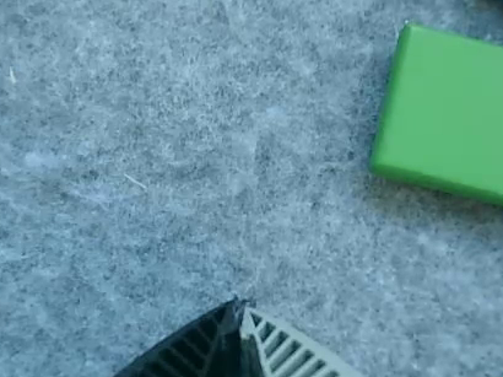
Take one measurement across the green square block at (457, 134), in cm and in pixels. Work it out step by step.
Physical size ≈ 3.5 cm
Edge pixels: (444, 191), (479, 40)
Size in pixels = √((479 − 444)² + (191 − 40)²) = 155 px
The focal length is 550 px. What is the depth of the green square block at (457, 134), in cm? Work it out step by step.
Distance from the camera = focal length × physical size ÷ size in pixels = 550 × 3.5 ÷ 155 = 12.4 cm
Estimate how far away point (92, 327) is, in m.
0.132
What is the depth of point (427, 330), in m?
0.131
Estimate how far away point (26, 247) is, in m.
0.134
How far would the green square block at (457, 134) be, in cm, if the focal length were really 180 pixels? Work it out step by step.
Distance from the camera = focal length × physical size ÷ size in pixels = 180 × 3.5 ÷ 155 = 4.1 cm
